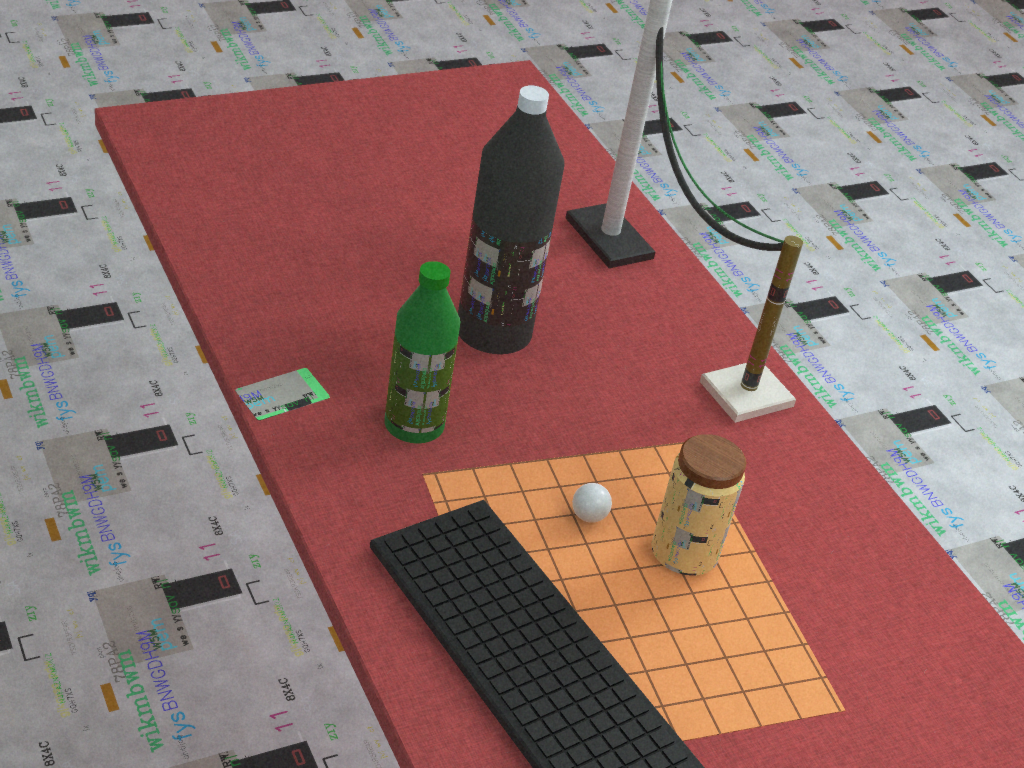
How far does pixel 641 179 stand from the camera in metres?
3.350

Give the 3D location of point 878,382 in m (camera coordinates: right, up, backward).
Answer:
(0.666, 0.003, -2.945)

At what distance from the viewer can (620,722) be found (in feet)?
4.687

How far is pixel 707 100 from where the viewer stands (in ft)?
11.931

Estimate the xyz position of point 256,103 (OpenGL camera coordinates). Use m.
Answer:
(-0.338, 0.371, -2.146)

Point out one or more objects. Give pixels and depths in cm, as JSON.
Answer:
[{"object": "ball", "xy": [592, 502], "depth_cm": 161.0}, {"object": "keyboard", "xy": [526, 646], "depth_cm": 147.9}]

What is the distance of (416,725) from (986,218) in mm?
2370

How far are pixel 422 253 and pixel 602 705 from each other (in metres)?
0.696

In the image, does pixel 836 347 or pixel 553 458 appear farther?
pixel 836 347

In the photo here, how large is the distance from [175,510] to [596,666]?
1.154 meters

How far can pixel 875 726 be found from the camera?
1489mm

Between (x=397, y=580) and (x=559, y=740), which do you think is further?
(x=397, y=580)

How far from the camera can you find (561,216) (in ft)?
6.709

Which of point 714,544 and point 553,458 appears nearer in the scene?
point 714,544

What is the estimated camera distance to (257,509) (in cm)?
248.9

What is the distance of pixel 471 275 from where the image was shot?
5.817 ft

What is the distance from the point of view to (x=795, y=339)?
3.008 m

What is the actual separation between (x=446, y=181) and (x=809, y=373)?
1095 mm
